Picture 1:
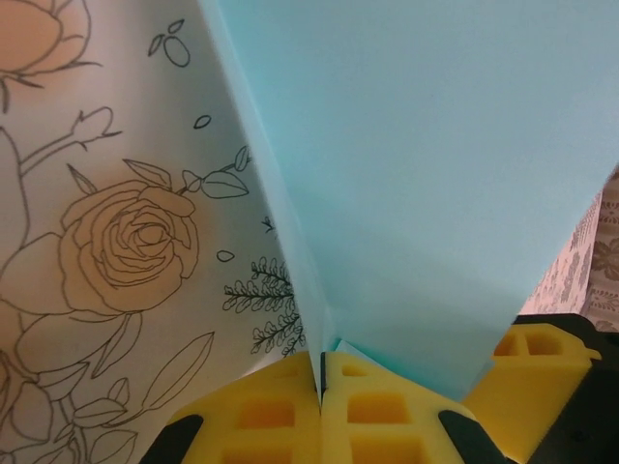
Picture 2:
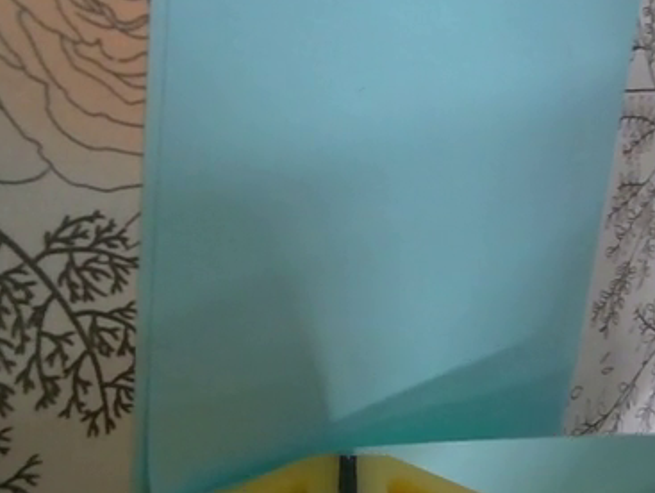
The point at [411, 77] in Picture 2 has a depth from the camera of 91 millimeters.
